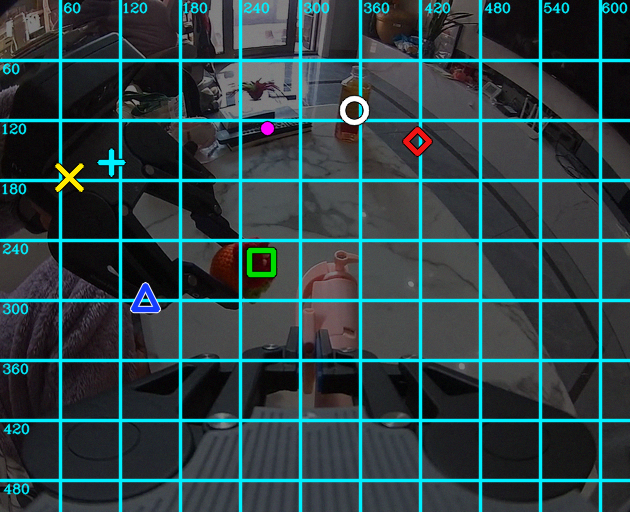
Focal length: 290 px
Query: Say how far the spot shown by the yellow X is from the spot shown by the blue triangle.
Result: ~7.7 centimetres.
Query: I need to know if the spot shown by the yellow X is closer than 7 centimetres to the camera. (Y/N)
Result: N.
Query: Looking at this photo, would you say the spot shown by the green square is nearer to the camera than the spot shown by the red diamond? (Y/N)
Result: Y.
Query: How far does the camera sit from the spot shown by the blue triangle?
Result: ~13.5 centimetres.
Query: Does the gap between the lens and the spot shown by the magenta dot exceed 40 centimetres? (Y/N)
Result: Y.
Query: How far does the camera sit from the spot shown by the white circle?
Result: ~57.8 centimetres.
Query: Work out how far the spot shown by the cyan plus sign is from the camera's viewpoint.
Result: ~13.4 centimetres.
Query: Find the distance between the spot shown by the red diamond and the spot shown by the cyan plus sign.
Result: ~162.8 centimetres.
